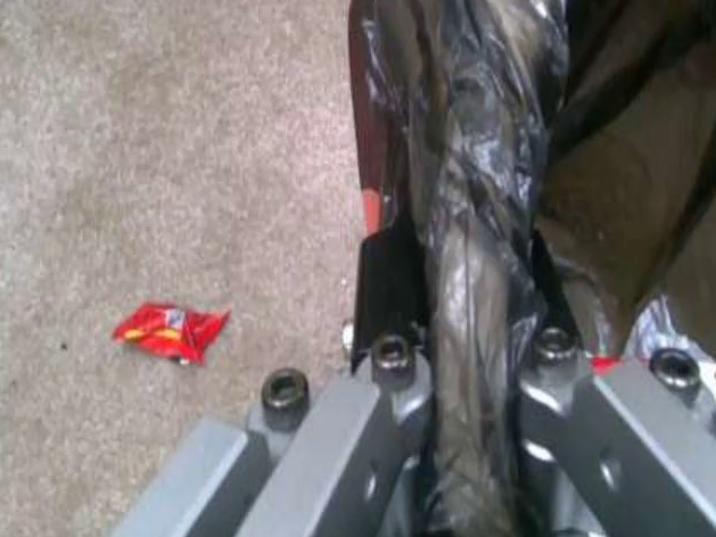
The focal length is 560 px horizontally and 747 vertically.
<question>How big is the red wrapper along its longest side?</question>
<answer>about 3.0 inches</answer>
